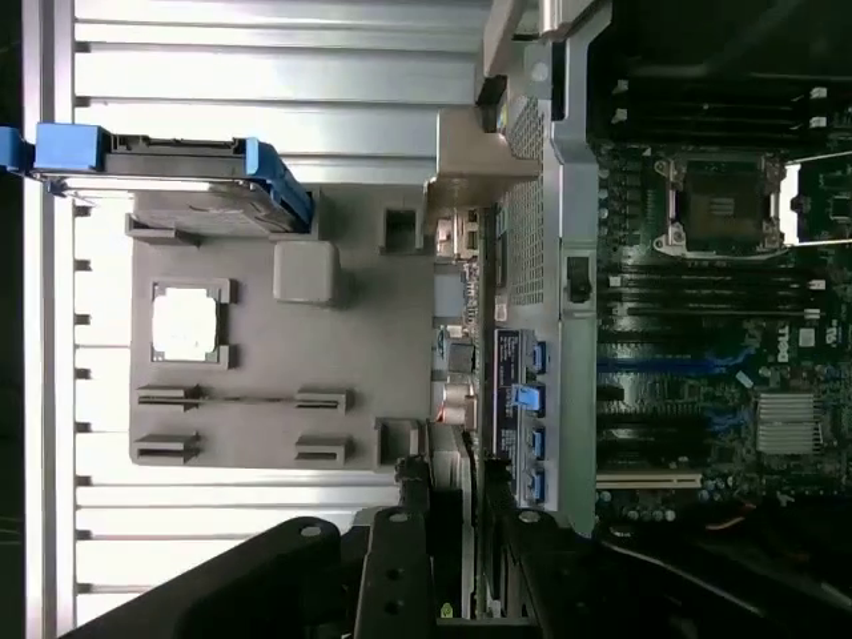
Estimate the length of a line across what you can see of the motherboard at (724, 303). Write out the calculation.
Actual size: about 25.1 cm
Endpoints: (724, 153), (724, 501)
Apparent size = 501 - 153 = 348 px
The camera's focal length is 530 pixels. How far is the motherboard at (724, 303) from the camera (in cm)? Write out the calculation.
Distance from the camera = focal length * actual size / apparent size = 530 * 25.1 / 348 = 38.2 cm
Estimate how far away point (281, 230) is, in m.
0.336
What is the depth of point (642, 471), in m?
0.368
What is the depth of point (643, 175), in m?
0.371
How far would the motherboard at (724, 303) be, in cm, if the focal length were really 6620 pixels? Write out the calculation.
Distance from the camera = focal length * actual size / apparent size = 6620 * 25.1 / 348 = 477.5 cm
